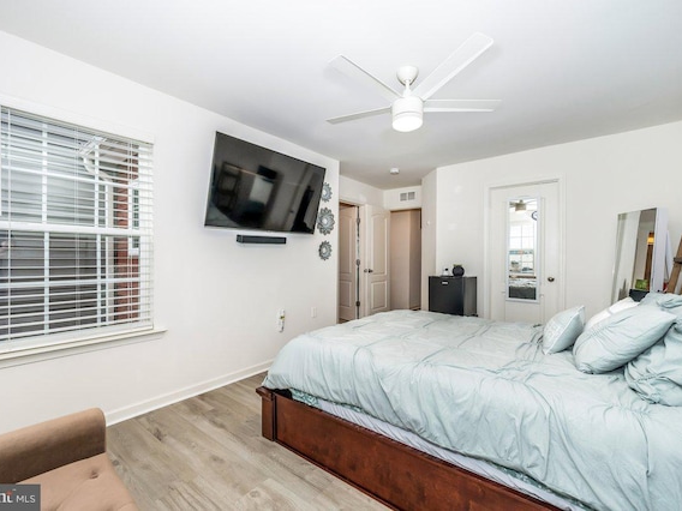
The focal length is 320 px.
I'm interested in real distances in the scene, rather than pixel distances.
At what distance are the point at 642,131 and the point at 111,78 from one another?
483 centimetres

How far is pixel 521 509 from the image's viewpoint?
1255 millimetres

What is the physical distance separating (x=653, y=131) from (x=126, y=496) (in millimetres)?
4856

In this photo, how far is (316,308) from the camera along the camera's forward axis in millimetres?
4146

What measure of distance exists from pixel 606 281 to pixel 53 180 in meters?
5.02

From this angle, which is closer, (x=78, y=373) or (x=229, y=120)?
(x=78, y=373)

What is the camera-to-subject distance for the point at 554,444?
4.02 ft

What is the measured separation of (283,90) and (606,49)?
7.16ft

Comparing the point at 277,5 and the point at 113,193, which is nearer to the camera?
the point at 277,5

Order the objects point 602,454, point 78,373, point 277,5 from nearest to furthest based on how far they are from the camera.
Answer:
point 602,454, point 277,5, point 78,373

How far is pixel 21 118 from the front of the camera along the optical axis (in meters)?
2.03

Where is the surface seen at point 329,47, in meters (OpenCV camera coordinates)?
(-0.07, -1.30, 2.01)

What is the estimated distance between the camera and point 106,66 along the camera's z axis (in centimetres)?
229

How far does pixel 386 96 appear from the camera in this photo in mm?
2009

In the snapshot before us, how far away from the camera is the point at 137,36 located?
6.44 ft

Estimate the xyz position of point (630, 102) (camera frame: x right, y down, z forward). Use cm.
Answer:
(243, -128, 269)

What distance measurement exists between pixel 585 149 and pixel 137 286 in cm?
465

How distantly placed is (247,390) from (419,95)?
9.23ft

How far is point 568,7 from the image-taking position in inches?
65.8

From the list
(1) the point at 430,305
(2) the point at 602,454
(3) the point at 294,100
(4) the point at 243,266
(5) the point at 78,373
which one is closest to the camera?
(2) the point at 602,454

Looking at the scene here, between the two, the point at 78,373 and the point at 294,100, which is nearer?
the point at 78,373

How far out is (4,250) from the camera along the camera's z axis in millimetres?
1961

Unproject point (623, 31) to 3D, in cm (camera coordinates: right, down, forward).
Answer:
(163, -129, 185)
